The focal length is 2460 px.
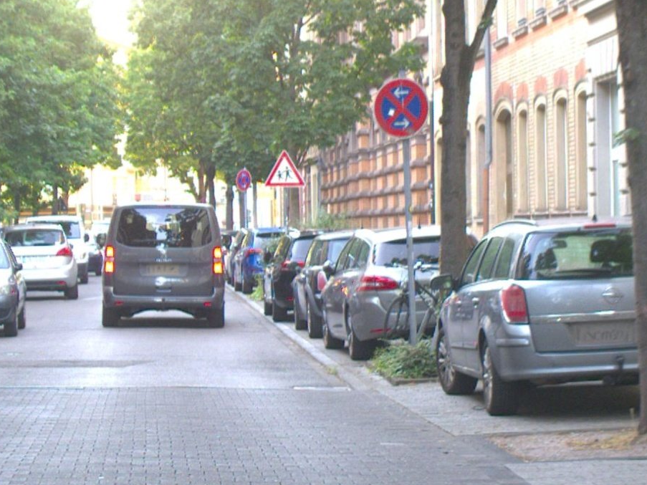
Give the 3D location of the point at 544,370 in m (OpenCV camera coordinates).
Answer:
(1.60, 0.92, 17.94)

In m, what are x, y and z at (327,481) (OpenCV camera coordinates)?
(0.02, 1.33, 13.79)

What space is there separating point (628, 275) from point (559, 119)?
1006 inches

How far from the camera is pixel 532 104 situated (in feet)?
151

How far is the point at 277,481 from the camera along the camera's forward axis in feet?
45.1

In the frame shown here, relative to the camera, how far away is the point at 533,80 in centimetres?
4604

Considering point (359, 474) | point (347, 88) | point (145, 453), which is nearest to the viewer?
point (359, 474)

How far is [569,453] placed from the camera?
52.2 ft

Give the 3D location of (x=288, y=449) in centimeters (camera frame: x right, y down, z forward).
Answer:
(-23, 134, 1601)

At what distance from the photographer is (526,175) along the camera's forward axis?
48.4 m

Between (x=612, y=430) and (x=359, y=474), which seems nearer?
(x=359, y=474)

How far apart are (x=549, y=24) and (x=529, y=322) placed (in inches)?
1031

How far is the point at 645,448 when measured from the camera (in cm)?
1583

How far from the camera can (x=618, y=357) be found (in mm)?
17895

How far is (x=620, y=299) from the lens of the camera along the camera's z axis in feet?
59.0

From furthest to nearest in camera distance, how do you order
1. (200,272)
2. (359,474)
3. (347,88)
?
(347,88)
(200,272)
(359,474)

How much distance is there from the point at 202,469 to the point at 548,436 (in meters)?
3.60

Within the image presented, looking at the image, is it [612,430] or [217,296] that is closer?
[612,430]

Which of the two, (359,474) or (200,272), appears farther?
(200,272)

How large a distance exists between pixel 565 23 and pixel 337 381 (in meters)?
18.6

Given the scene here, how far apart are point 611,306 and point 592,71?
2191 centimetres

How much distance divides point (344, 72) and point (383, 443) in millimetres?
33024

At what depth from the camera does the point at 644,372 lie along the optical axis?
17.9 m
